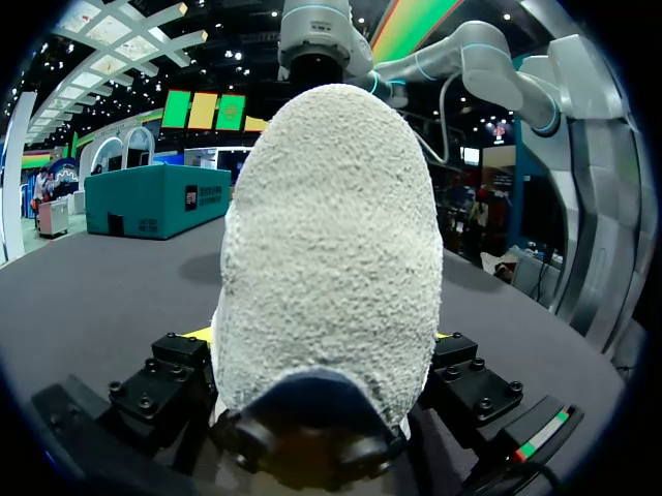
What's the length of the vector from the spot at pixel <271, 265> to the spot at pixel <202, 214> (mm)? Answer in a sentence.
Taking depth into account, the spot at pixel <271, 265> and the spot at pixel <202, 214> are 519 millimeters apart.
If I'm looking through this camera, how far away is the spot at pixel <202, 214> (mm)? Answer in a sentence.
The estimated depth of the spot at pixel <202, 214> from the camera is 480 millimeters.
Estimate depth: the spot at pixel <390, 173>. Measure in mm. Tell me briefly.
The depth of the spot at pixel <390, 173> is 56 millimeters.
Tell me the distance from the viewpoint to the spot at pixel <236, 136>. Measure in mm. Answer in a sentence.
The camera is separated from the spot at pixel <236, 136> by 4889 millimeters.
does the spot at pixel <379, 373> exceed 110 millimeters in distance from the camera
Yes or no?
no
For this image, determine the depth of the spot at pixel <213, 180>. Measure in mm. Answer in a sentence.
Relative to the camera, the spot at pixel <213, 180> sits at a depth of 519 millimeters.
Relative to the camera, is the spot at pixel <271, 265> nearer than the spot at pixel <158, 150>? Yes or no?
yes
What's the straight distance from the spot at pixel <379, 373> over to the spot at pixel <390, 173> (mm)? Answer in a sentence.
The distance separating the spot at pixel <379, 373> and the spot at pixel <390, 173> is roughly 54 millimeters.
